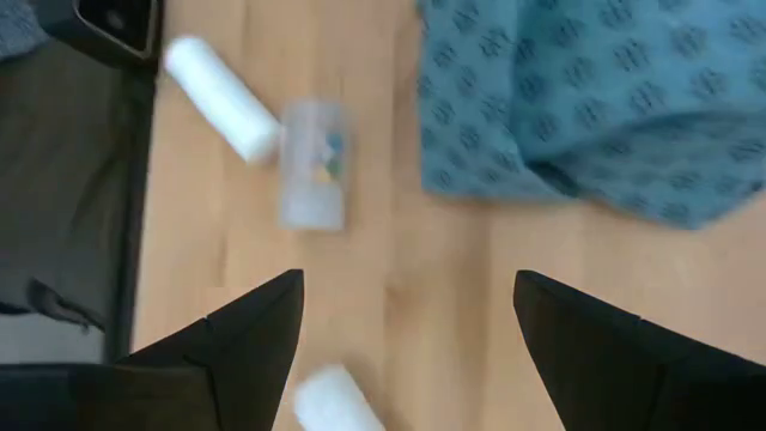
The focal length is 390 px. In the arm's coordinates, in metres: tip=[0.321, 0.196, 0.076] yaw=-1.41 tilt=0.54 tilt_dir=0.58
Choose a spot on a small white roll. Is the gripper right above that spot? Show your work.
Small white roll: at (230, 107)
Spot straight below the gripper: (442, 276)
Error right in the image ≈ -0.108 m
Error up in the image ≈ 0.089 m
Image right, in the arm's axes = (cos(yaw), sin(yaw)) = (cos(-1.41), sin(-1.41)) = (0.160, -0.987)
Image up, in the arm's axes = (-sin(yaw), cos(yaw)) = (0.987, 0.160)
Move = error right * image right + error up * image up = -0.108 * (0.160, -0.987) + 0.089 * (0.987, 0.160) = (0.071, 0.121) m
Target = tip + move = (0.321, 0.196) + (0.071, 0.121) = (0.392, 0.317) m
Distance to move = sqrt(0.071^2 + 0.121^2) = 0.140 m
Lined up (within 0.02 m)? 0.140 >= 0.02, so no
